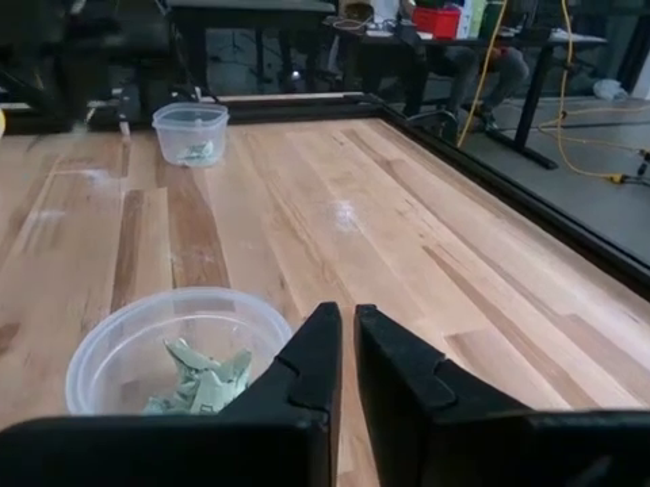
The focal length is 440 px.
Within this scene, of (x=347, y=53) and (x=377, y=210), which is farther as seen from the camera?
(x=347, y=53)

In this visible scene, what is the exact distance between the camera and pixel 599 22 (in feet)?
11.951

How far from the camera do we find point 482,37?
2.349m

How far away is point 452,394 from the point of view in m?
0.063

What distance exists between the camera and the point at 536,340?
315 mm

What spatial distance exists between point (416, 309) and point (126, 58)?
1.744 ft

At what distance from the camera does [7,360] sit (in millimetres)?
268

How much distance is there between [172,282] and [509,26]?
283.0 centimetres

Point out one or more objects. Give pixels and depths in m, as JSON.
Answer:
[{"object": "bin", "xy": [175, 348], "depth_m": 0.217}]

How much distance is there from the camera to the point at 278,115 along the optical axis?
0.728 meters

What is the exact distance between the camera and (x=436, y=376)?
0.069 meters

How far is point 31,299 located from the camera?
31.7 cm

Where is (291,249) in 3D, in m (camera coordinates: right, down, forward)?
(-0.030, 0.006, 0.400)

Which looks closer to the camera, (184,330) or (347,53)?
(184,330)

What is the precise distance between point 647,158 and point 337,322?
3595 millimetres

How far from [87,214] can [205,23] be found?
80.0cm

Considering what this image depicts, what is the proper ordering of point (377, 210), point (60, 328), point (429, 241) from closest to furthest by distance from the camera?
point (60, 328)
point (429, 241)
point (377, 210)

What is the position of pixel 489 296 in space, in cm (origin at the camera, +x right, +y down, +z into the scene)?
(13.1, 4.3, 35.6)
